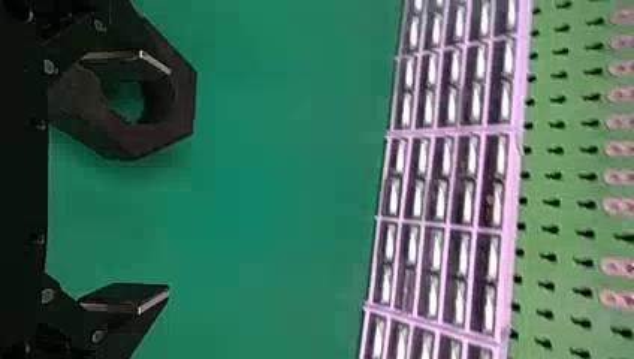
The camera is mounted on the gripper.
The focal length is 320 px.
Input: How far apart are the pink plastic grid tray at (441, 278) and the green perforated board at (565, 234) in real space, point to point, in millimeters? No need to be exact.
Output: 248 mm
